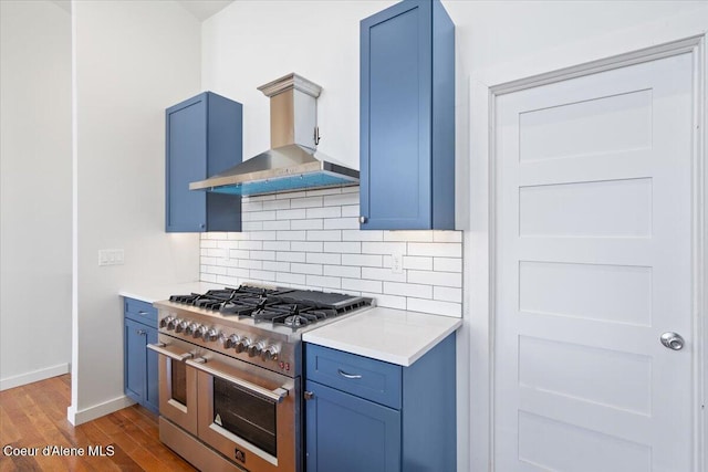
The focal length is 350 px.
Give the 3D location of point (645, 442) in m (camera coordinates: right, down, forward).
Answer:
(1.23, 0.88, 1.47)

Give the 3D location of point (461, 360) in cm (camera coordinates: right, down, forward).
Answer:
(58, 67, 187)

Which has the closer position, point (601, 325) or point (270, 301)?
point (601, 325)

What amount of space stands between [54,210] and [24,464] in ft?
7.70

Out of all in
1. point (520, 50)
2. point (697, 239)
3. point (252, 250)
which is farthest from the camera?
point (252, 250)

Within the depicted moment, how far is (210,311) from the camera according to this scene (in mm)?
2049

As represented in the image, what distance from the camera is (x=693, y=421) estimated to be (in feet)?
4.52

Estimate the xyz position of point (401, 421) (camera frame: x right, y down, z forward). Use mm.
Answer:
(181, 714, 1335)

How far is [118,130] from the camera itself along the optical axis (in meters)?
2.83

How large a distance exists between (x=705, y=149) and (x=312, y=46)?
7.43 feet

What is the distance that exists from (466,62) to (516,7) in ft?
1.04

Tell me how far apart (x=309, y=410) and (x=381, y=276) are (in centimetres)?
88

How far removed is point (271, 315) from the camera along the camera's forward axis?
1.80 m

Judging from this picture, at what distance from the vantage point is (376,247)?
2.19 m

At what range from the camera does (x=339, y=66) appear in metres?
2.35

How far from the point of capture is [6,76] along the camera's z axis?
10.3ft

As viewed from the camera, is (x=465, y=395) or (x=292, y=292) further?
(x=292, y=292)

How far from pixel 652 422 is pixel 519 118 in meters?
1.47

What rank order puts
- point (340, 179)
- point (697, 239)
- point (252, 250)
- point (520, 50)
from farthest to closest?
1. point (252, 250)
2. point (340, 179)
3. point (520, 50)
4. point (697, 239)

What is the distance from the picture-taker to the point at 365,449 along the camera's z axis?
4.66 ft

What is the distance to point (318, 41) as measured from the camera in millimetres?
2471

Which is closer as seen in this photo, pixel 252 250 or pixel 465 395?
pixel 465 395

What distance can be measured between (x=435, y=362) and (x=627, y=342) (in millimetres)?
823
